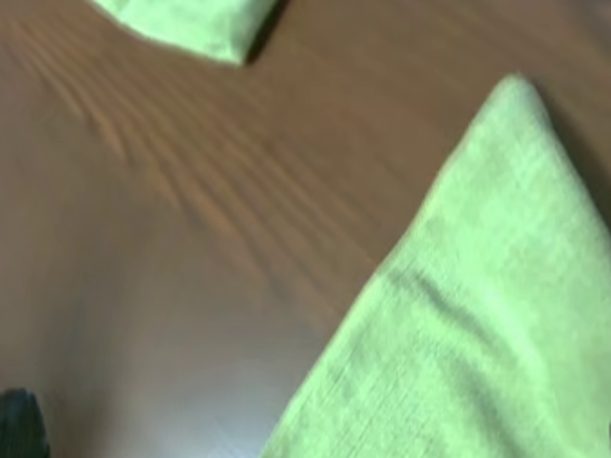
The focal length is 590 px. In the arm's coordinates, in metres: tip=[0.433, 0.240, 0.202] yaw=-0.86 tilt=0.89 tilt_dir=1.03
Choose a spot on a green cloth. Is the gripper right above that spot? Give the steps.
Green cloth: at (438, 448)
Spot straight below the gripper: (481, 456)
Gap right in the image: about -0.020 m
Gap up in the image: about 0.004 m
Image right, in the arm's axes = (cos(yaw), sin(yaw)) = (cos(-0.86), sin(-0.86)) = (0.652, -0.758)
Image up, in the arm's axes = (-sin(yaw), cos(yaw)) = (0.758, 0.652)
Move = gap right * image right + gap up * image up = -0.020 * (0.652, -0.758) + 0.004 * (0.758, 0.652) = (-0.010, 0.018) m
Goal = tip + move = (0.433, 0.240) + (-0.010, 0.018) = (0.423, 0.258) m
Length of the move = sqrt((-0.010)^2 + 0.018^2) = 0.021 m
Lined up (within 0.02 m)? 0.021 >= 0.02, so no
